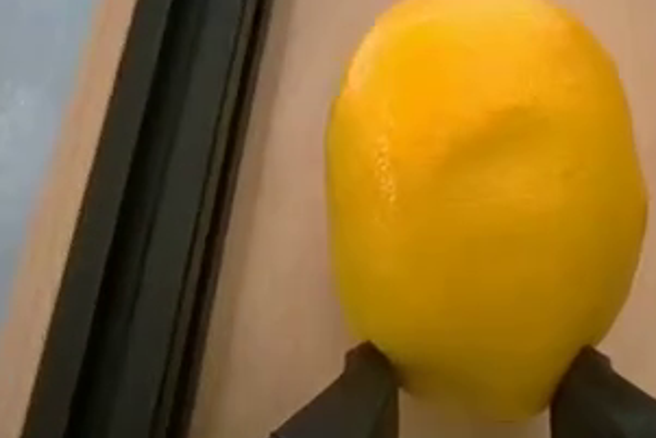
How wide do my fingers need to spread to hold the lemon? approx. 1.7 inches
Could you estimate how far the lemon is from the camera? approx. 3.3 inches
